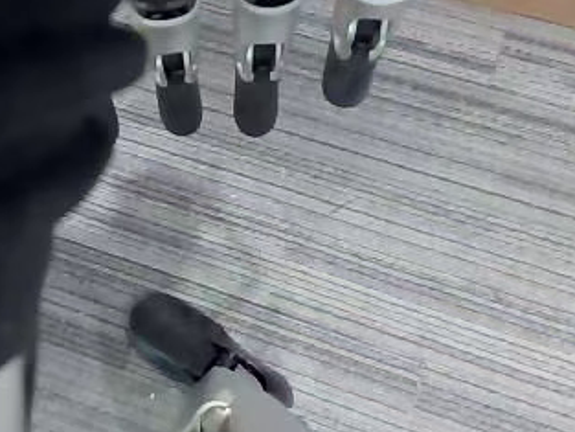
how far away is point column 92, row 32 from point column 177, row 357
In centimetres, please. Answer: Approx. 52.4 cm.
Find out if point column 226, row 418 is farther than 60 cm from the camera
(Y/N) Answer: N.
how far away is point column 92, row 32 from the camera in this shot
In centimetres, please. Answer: Approx. 6.2 cm.
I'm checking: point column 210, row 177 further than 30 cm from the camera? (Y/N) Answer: Y.
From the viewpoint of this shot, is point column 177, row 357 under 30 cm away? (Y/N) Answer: N.
